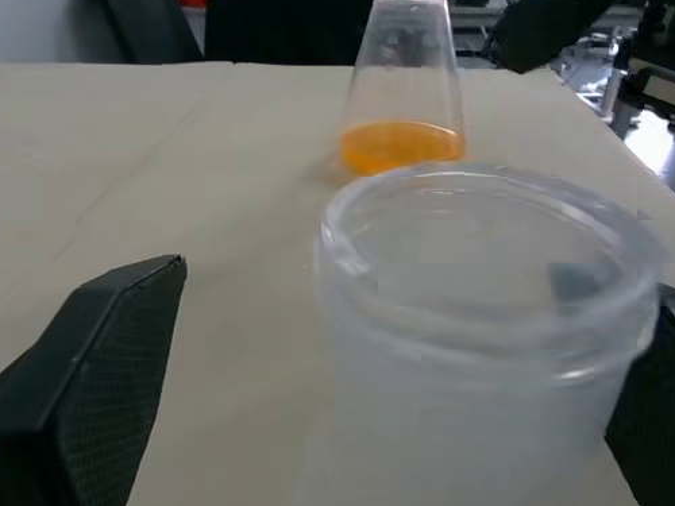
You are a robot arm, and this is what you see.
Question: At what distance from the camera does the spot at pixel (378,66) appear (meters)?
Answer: 0.322 meters

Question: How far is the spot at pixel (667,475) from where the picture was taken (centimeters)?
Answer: 7.1 centimeters

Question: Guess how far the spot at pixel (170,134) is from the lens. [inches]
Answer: 19.1 inches

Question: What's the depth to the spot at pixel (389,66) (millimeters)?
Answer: 318 millimeters

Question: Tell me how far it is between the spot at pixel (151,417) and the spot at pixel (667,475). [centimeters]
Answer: 7.4 centimeters

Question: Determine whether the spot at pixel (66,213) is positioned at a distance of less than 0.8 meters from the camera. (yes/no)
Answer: yes

